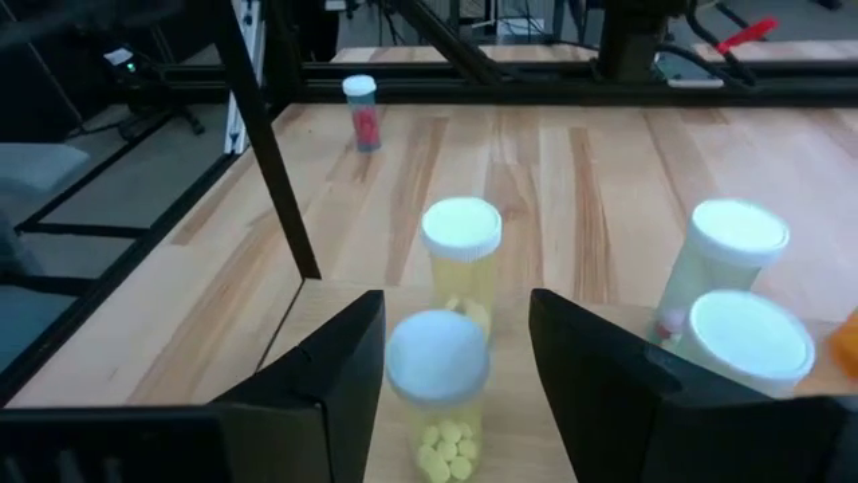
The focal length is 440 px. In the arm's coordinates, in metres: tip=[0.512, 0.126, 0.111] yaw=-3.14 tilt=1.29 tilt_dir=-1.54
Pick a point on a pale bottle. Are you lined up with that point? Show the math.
Pale bottle: pixel (439, 392)
Where the gripper would land if lowered vertically: (467, 328)
Offset right in the picture ≈ -0.007 m
Offset up in the picture ≈ -0.018 m
Picture right, in the arm's axes = (cos(yaw), sin(yaw)) = (cos(-3.14), sin(-3.14)) = (-1.000, -0.002)
Picture up, in the arm's axes = (-sin(yaw), cos(yaw)) = (0.002, -1.000)
Move = offset right · picture right + offset up · picture up = -0.007 · (-1.000, -0.002) + (-0.018) · (0.002, -1.000) = (0.007, 0.018) m
Goal = tip + move = (0.512, 0.126) + (0.007, 0.018) = (0.519, 0.144) m
Distance to move = √(0.007² + 0.018²) = 0.019 m
Lined up (within 0.02 m)? 0.019 < 0.02, so yes
